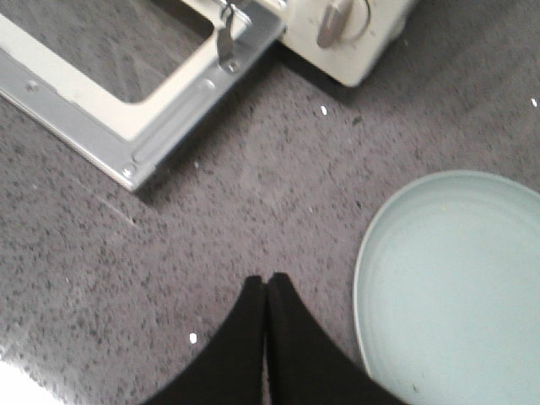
- Camera distance of the knob seen at <337, 22>? Reply in plain English.
- The depth of the knob seen at <337, 22> is 9.9 inches.
- What's the distance to the pale green plate seen at <456, 278> from the camera position? Reply in plain English.
- The distance between the lens and the pale green plate seen at <456, 278> is 11.3 inches.
- what is distance of pixel <179, 267> to the camera
Reply in plain English.
- Pixel <179, 267> appears at a camera distance of 9.9 inches.
- what's the real distance pixel <325, 123> to the pale green plate seen at <456, 278>
Reply in plain English.
- Pixel <325, 123> and the pale green plate seen at <456, 278> sit about 5.7 inches from each other.
